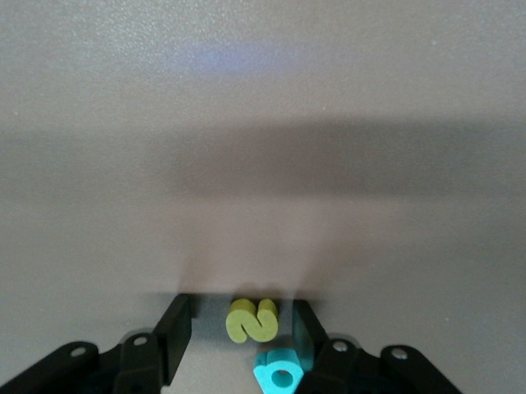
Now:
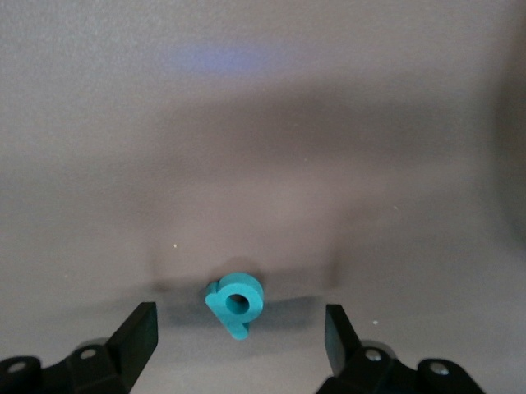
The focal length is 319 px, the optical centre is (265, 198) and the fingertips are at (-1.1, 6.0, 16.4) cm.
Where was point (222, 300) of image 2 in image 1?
[270, 372]
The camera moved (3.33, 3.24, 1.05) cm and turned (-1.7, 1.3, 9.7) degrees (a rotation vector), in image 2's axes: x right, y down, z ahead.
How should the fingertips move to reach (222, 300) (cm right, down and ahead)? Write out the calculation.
In image 1: (270, 372)
Lens distortion: small
Corrected for the turn = (270, 372) rotated by (1.7, -1.3, -9.7) degrees = (291, 357)
Parallax in x = 291 - 222 = 69 px
Pixels from centre = 291 - 265 = 26 px
Depth = (focal length · move right - pixels from centre · move ahead) / parallax = (319 · 3.33 - 26 · 1.05) / 69 = (1062.27 - 27.3) / 69 = 1034.97 / 69 = 15.0 cm
Right of the camera = (x - centre x) · depth / focal length = (222 - 265) · 15.0 / 319 = -2.0 cm
Down from the camera = (y - centre y) · depth / focal length = (300 - 198) · 15.0 / 319 = 4.8 cm
Offset = (right, down, depth) - fingertips = (-2.0, 4.8, 15.0) - (-1.1, 6.0, 16.4) = (-0.9, -1.2, -1.4) cm
Between the fingers? maybe
